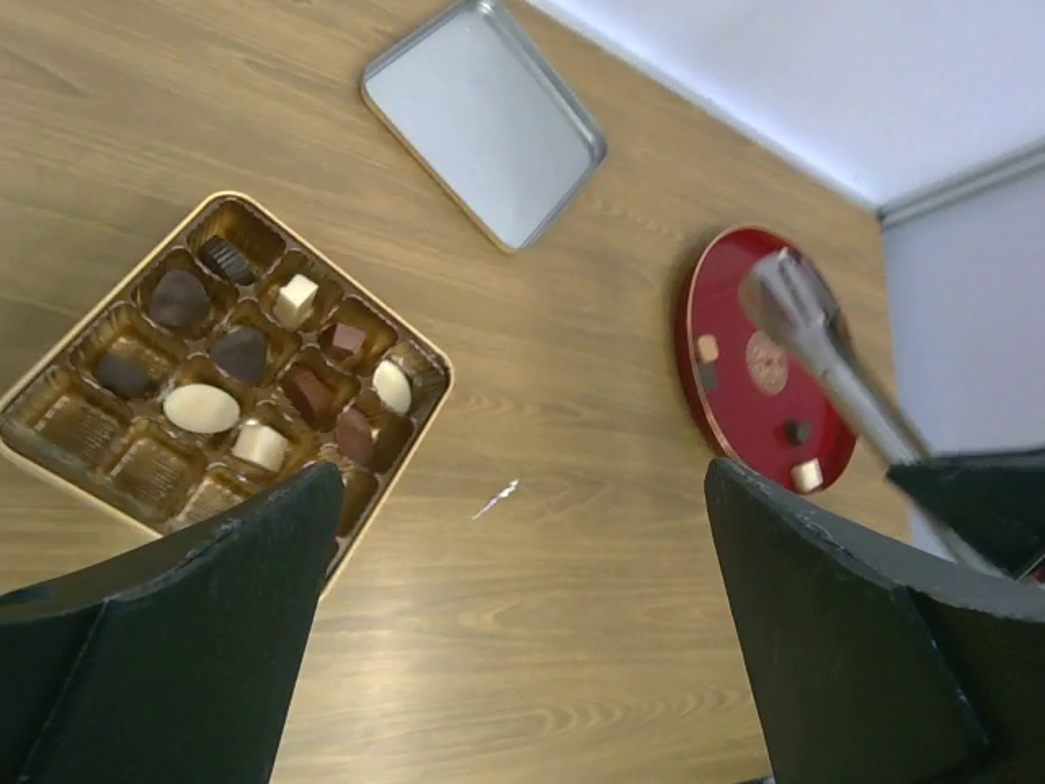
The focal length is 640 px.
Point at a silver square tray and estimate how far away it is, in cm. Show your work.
Position in the image: (466, 90)
Edges: (415, 33), (569, 202)
Apparent span = sqrt((569 - 415)**2 + (202 - 33)**2) = 229 px
Real span ~ 19.0 cm
Distance = focal length * real span / apparent span = 640 * 19.0 / 229 = 53.1 cm
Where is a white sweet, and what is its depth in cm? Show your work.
Position in the image: (204, 409)
Edges: (201, 384), (201, 433)
Apparent span = 433 - 384 = 49 px
Real span ~ 2.8 cm
Distance = focal length * real span / apparent span = 640 * 2.8 / 49 = 36.6 cm
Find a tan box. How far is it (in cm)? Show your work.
Position in the image: (110, 448)
Edges: (96, 307), (387, 491)
Apparent span = sqrt((387 - 96)**2 + (491 - 307)**2) = 344 px
Real span ~ 18.1 cm
Distance = focal length * real span / apparent span = 640 * 18.1 / 344 = 33.7 cm
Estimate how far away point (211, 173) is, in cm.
41.5
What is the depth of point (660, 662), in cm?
55.0
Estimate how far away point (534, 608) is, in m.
0.49
